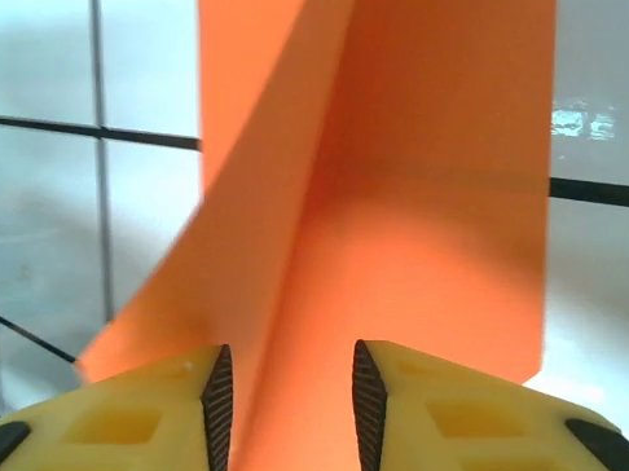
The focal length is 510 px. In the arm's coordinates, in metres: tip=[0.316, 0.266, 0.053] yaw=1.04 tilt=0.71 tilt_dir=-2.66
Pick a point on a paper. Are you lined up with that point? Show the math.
Paper: at (386, 188)
Going straight down, the gripper lands at: (389, 302)
Gap right in the picture ≈ -0.001 m
Gap up in the picture ≈ 0.029 m
Picture right, in the arm's axes = (cos(yaw), sin(yaw)) = (cos(1.04), sin(1.04)) = (0.506, 0.862)
Picture up, in the arm's axes = (-sin(yaw), cos(yaw)) = (-0.862, 0.506)
Move = gap right × picture right + gap up × picture up = -0.001 × (0.506, 0.862) + 0.029 × (-0.862, 0.506) = (-0.026, 0.014) m
New position = tip + move = (0.316, 0.266) + (-0.026, 0.014) = (0.290, 0.280) m
Distance to move = √((-0.026)² + 0.014²) = 0.030 m
Lined up (within 0.02 m)? 0.030 ≥ 0.02, so no
